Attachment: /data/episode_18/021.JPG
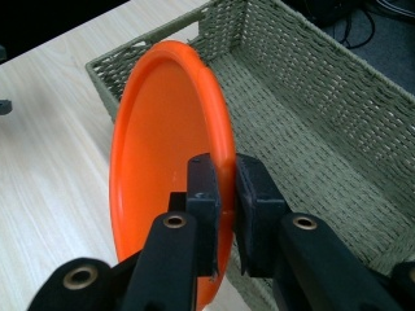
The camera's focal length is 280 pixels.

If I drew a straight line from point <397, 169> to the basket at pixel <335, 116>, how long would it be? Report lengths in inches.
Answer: 4.1
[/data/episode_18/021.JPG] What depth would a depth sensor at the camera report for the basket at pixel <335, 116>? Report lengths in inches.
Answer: 16.1
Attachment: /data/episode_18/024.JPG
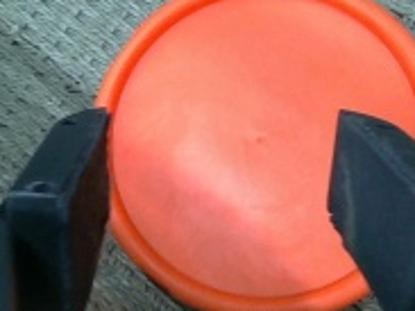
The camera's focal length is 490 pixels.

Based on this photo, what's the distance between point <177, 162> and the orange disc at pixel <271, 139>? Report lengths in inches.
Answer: 1.7
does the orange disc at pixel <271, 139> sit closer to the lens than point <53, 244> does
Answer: no
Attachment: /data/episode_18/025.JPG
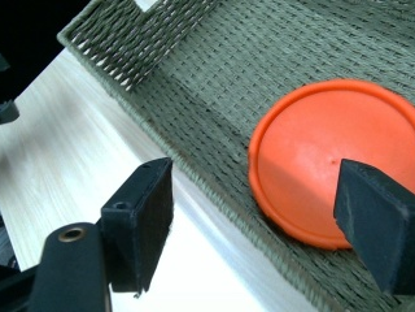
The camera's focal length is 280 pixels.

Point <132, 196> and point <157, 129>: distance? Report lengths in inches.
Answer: 5.1
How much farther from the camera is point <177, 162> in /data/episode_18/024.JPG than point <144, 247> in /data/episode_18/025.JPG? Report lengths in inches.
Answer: 5.8
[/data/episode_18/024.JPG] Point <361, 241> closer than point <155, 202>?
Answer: yes
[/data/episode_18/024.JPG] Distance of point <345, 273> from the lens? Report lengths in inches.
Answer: 7.9
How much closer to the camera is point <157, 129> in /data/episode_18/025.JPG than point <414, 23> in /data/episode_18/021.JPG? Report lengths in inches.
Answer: 56.5
